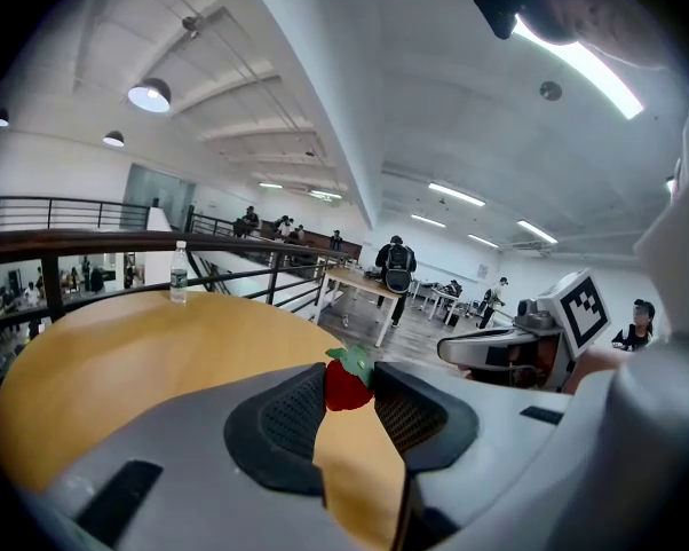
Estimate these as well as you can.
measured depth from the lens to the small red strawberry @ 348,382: 0.09 m
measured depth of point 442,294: 3.96 m
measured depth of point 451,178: 3.59 m
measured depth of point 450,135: 2.35 m
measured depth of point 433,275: 5.43 m
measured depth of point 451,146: 2.59 m
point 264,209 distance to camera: 6.22 m
